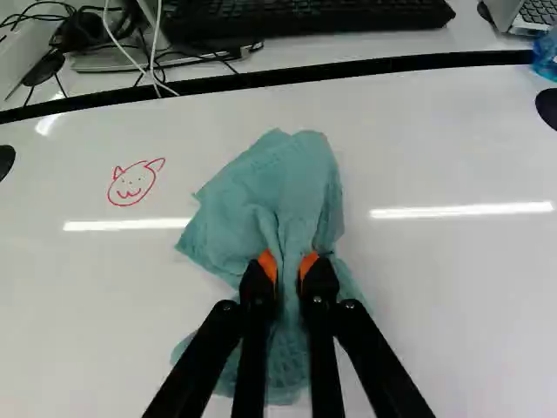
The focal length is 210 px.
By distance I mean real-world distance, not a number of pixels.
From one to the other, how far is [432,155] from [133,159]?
37.8 cm

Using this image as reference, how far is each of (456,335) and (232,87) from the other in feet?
1.344

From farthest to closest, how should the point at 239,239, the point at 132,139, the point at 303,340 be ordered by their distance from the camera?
the point at 132,139 → the point at 239,239 → the point at 303,340

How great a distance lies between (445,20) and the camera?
0.301 m

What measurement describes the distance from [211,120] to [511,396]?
1.390 ft

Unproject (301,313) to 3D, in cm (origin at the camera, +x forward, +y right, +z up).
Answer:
(13.3, 1.0, -6.2)

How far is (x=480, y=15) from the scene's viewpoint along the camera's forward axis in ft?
1.059

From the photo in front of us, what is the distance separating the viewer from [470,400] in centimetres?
15.8

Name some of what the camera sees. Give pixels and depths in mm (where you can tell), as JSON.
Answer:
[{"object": "green towel", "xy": [287, 186]}, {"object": "keyboard", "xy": [305, 13], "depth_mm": 309}]

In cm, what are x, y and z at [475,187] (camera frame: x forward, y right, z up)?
(22.3, 20.7, 3.1)

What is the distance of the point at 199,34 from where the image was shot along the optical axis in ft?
1.062

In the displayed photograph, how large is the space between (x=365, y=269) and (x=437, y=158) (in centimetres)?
15.9

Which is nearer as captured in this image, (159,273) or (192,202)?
(159,273)

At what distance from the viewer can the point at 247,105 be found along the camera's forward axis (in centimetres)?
29.5

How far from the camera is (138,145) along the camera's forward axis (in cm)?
28.5

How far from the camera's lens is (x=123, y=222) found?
244mm

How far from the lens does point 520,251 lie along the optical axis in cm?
19.6

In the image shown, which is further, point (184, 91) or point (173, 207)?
point (184, 91)
